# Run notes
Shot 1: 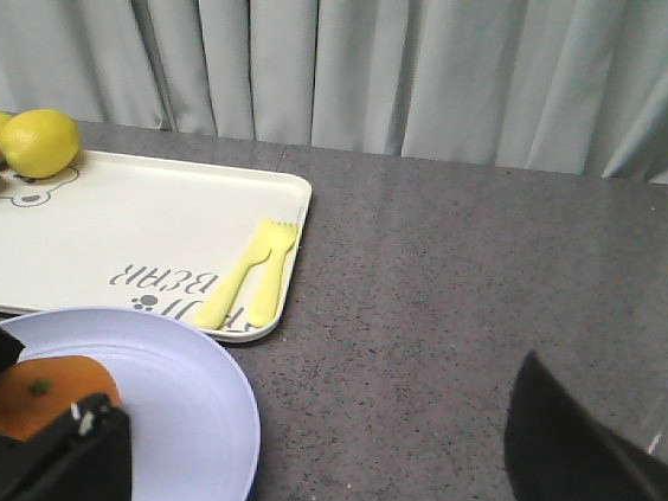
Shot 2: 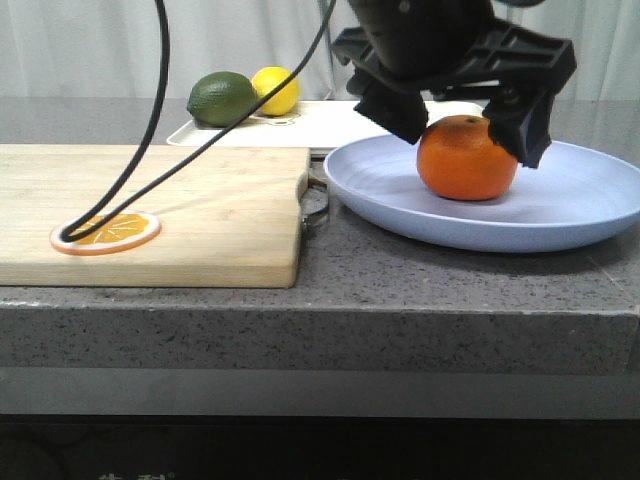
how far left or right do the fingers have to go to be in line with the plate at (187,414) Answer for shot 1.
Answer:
Left by 76 millimetres.
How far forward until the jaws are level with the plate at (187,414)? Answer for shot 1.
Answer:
213 millimetres.
